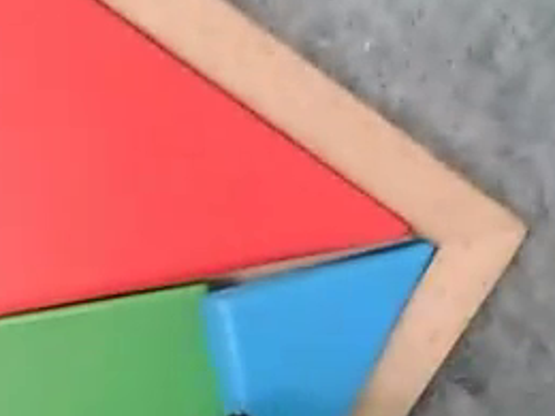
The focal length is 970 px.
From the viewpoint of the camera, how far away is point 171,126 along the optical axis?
0.454 ft

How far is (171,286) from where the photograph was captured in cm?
14.0

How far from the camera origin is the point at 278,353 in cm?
14.1

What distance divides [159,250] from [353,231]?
28 mm

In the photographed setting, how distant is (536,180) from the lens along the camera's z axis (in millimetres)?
151

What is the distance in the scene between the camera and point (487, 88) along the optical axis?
0.150 m

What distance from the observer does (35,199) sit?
13.6 centimetres

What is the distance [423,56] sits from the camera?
149 mm

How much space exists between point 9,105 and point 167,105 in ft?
0.070

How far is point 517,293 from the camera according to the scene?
0.495 feet

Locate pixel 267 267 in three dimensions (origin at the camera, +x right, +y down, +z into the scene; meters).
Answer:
(-0.001, 0.009, 0.142)

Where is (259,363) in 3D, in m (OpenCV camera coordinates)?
(-0.003, 0.023, 0.141)

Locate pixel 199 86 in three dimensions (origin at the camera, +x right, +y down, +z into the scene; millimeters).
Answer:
(-11, -17, 139)

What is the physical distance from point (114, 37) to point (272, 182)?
30 mm

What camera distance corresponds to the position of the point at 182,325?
14.0 cm

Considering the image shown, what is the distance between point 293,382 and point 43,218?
4.3cm

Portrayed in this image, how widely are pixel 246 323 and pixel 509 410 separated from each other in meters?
0.045

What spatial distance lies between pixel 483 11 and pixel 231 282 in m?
0.056
